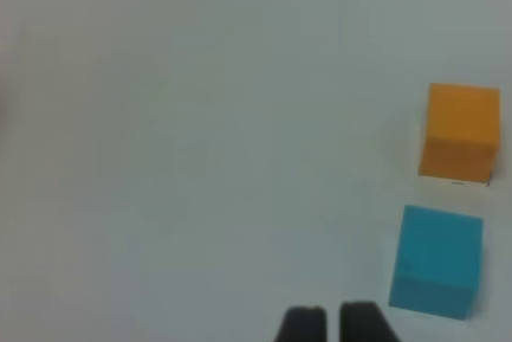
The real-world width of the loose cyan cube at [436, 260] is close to 0.041 m.
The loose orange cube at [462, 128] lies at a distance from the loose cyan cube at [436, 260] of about 0.084 m.
